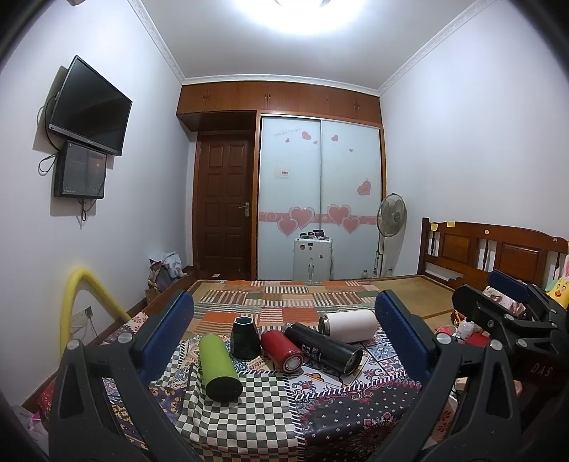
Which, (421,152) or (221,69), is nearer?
(421,152)

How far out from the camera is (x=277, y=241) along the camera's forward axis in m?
2.42

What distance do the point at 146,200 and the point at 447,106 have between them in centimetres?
277.5

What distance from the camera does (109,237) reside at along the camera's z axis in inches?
46.33

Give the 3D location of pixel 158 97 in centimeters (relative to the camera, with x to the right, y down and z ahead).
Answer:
(-126.6, -131.4, 162.4)

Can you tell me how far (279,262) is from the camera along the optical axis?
7.978 ft

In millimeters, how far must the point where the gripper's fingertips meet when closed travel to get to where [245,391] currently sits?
331

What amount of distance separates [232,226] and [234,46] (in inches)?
89.40

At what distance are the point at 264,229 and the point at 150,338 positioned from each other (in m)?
2.34

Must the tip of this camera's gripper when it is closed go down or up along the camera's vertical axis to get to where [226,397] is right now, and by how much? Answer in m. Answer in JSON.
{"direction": "down", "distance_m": 0.252}

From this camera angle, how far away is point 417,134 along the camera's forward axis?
1704 millimetres

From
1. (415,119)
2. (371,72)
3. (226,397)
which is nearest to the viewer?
(226,397)

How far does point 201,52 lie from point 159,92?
0.60 m

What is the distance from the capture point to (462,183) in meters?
1.19

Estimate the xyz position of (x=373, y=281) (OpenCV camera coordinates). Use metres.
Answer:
(0.700, 0.418, 1.591)

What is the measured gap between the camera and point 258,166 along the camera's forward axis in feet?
7.63

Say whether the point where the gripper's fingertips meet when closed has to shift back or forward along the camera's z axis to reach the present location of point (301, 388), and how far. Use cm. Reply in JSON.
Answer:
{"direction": "forward", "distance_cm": 20.0}

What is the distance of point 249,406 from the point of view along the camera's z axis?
27.6 centimetres

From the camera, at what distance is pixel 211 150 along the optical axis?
9.373 ft

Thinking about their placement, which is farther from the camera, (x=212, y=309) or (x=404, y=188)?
(x=404, y=188)

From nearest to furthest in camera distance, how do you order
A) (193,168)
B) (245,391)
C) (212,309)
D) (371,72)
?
(245,391), (212,309), (371,72), (193,168)

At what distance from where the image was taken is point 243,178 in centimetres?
290.4

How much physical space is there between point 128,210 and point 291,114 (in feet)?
6.46

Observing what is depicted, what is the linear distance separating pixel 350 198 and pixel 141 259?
7.478 ft

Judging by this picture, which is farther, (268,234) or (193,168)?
(193,168)

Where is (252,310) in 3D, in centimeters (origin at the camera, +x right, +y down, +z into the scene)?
(-17.2, 43.2, 109.5)

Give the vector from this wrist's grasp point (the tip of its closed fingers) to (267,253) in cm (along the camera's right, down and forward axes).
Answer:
(-19.1, 23.8, 228.8)
